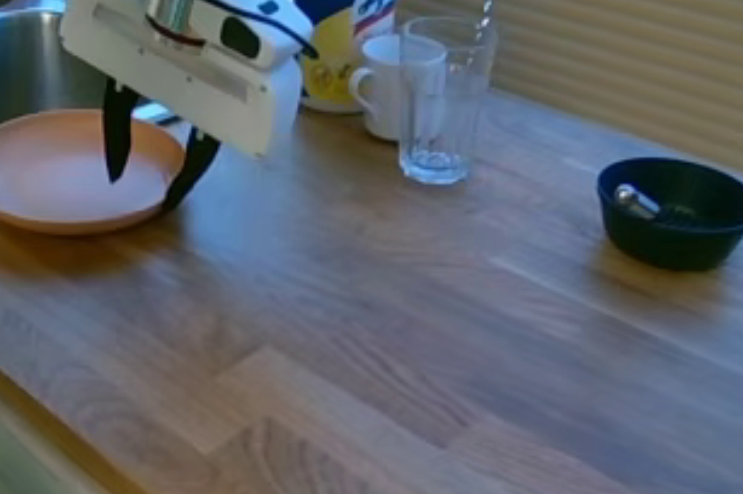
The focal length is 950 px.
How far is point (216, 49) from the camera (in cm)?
66.6
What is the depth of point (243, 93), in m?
0.686
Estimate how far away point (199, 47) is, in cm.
68.0
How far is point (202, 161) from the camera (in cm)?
73.7
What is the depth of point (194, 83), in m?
0.700
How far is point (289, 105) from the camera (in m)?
0.682
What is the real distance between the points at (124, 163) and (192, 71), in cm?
13.5
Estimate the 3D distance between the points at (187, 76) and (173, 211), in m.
0.123
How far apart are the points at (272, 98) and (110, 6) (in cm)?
15.0
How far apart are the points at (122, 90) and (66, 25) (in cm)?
6.5
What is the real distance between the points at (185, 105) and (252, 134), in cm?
6.0
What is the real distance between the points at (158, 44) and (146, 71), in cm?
2.4
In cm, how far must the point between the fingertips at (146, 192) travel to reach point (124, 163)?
3.1
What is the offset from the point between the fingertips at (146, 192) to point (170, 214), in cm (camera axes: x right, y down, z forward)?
2.2, 1.9, -1.9
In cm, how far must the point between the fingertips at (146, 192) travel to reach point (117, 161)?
3.5
